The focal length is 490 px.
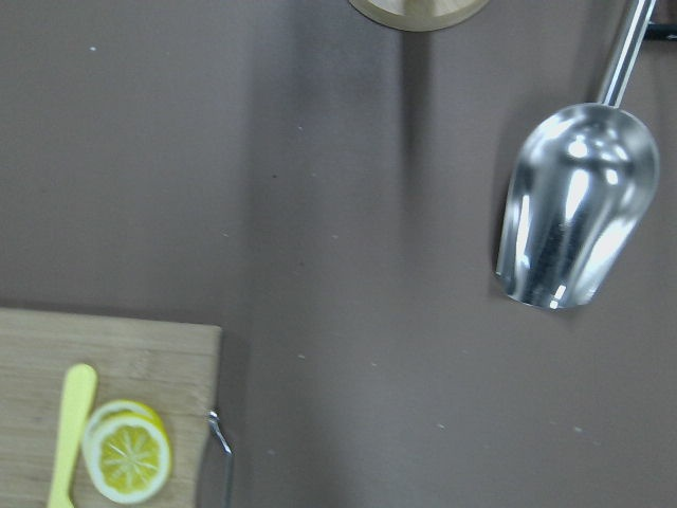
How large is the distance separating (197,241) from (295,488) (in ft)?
0.664

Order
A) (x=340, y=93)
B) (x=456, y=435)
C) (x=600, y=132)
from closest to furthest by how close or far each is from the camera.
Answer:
1. (x=600, y=132)
2. (x=456, y=435)
3. (x=340, y=93)

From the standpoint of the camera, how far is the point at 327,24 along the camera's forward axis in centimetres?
39.7

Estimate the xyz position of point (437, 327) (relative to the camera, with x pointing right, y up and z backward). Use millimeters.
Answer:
(75, -58, -375)

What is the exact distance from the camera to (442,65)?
1.287 feet

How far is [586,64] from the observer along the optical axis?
0.390 meters

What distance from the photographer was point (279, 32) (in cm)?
39.7

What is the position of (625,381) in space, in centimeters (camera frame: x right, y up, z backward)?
(21.6, -9.8, -36.9)

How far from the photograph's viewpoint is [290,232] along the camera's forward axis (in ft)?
1.257

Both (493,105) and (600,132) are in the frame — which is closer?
(600,132)

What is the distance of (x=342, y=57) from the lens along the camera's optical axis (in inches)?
15.53

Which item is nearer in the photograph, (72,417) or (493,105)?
(72,417)

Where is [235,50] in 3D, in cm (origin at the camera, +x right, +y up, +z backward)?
(-8.5, 16.4, -39.7)

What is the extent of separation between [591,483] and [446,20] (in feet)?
1.217

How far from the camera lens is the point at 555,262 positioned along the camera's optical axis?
0.355 metres

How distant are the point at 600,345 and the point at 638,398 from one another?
0.157 feet

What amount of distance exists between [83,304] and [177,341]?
8.6 centimetres

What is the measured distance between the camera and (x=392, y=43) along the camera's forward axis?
15.53 inches

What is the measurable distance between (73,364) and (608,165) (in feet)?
1.364

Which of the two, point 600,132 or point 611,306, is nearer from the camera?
point 600,132

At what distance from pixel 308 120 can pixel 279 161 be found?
40 millimetres

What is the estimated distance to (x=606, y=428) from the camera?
36.7 cm

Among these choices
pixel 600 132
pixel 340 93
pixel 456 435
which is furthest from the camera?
pixel 340 93
